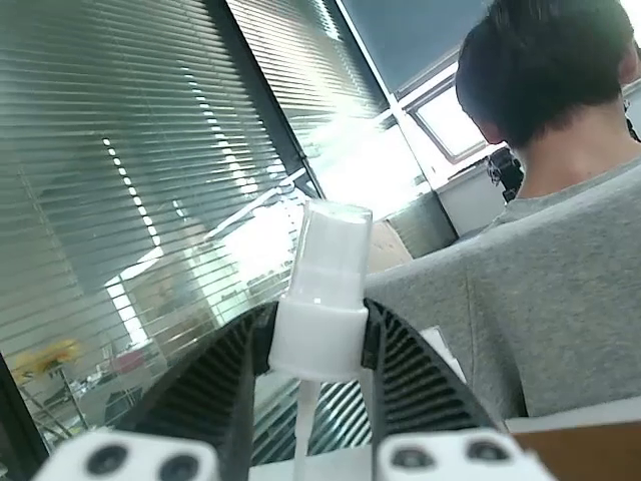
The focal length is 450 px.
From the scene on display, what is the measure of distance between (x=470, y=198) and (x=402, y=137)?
17.22 inches

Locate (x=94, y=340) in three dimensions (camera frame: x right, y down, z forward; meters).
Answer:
(-0.399, 0.168, 0.767)

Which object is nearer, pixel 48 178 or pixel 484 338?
pixel 484 338

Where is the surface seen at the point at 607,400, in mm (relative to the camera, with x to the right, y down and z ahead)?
(247, 142, 403)

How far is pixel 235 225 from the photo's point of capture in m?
1.071

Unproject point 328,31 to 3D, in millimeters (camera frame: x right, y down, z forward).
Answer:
(-9, -775, 1679)

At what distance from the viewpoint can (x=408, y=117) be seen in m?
1.985

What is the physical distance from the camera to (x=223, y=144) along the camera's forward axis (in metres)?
1.117

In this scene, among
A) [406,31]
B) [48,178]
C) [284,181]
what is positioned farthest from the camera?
[406,31]

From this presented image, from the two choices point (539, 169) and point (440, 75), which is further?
point (440, 75)

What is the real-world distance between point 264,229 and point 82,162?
0.439 metres

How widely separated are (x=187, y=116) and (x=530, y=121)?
2.616 feet

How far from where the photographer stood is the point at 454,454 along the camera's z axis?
0.072 m

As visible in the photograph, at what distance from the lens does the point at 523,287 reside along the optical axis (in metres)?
0.402

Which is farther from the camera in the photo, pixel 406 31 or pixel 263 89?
pixel 406 31

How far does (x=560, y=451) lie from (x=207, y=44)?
3.926 ft

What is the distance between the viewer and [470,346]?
1.473ft

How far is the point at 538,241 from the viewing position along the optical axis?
388mm

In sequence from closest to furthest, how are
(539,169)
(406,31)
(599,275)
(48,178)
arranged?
(599,275) → (539,169) → (48,178) → (406,31)

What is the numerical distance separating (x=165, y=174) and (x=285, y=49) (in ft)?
2.295

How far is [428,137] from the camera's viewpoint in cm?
205.9

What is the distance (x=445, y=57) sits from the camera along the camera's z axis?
1794 mm
